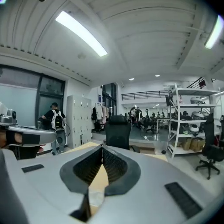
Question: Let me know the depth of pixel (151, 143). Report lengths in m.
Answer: Approximately 2.01 m.

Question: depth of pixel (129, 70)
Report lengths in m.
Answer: About 2.23 m.

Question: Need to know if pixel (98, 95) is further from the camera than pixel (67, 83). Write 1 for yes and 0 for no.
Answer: 1

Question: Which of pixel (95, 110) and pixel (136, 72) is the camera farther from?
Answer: Pixel (95, 110) sits farther back.

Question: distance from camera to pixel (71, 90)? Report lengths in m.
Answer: I'd estimate 2.12 m.

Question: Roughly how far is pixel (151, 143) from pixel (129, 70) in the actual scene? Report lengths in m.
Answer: Approximately 2.68 m.

